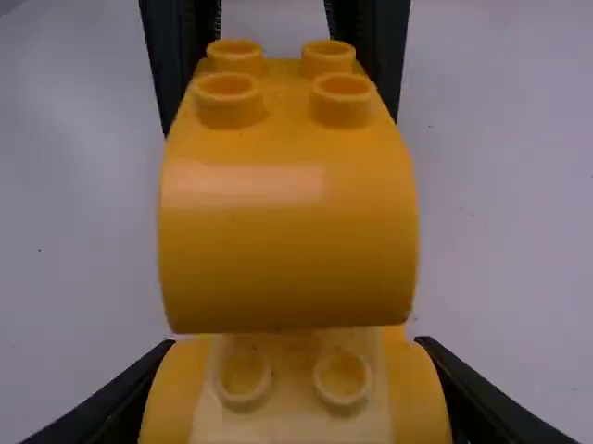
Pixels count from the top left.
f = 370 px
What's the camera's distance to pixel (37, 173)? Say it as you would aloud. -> One hundred sixty-seven millimetres.
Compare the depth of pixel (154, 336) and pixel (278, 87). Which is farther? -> Pixel (154, 336).
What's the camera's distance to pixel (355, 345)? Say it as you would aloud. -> Sixty-eight millimetres.
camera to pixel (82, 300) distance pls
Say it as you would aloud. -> One hundred twenty-two millimetres.
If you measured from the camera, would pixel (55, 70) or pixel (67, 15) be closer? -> Pixel (55, 70).
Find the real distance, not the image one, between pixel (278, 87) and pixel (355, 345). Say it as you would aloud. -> Forty-nine millimetres.
